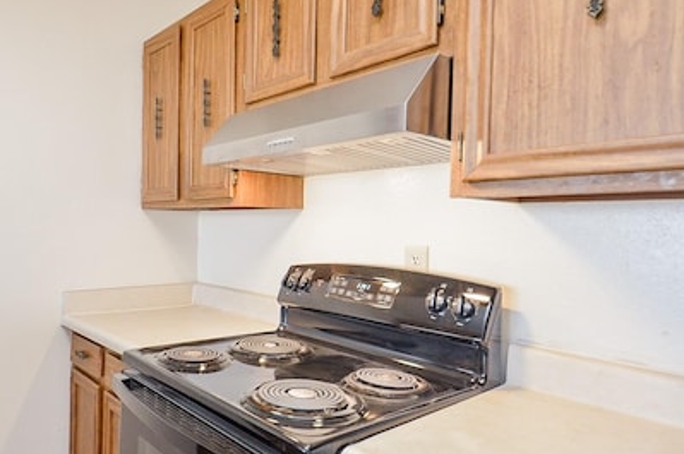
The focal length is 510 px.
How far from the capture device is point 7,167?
6.15 feet

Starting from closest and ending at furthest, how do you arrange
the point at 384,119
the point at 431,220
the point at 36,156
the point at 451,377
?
the point at 384,119 < the point at 451,377 < the point at 431,220 < the point at 36,156

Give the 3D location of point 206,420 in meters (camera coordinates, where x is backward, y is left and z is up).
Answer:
(-1.09, 0.30, -0.43)

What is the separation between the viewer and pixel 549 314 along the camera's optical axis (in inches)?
52.0

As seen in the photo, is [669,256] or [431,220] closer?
[669,256]

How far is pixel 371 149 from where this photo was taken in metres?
1.36

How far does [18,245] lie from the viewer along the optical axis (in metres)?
1.90

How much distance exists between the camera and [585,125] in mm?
943

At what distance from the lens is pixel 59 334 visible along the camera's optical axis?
2.00 metres

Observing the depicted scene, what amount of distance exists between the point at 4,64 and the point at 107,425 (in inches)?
57.1

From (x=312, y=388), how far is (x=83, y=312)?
1.40m

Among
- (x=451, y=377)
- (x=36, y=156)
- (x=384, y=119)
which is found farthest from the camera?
(x=36, y=156)

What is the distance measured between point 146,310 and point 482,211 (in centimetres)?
155

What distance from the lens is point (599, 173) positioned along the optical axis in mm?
941

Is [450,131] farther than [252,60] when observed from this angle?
No

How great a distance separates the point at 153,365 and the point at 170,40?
54.3 inches

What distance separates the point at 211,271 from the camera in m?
2.43

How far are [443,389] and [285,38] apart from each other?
1.08m

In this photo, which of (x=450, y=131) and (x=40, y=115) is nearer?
(x=450, y=131)

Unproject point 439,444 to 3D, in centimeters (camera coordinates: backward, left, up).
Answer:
(-92, -17, -39)

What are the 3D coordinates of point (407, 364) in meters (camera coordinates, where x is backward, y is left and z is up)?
(-1.40, -0.17, -0.37)

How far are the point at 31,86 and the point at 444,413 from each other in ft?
6.42

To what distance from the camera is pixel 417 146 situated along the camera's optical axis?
1.31 m
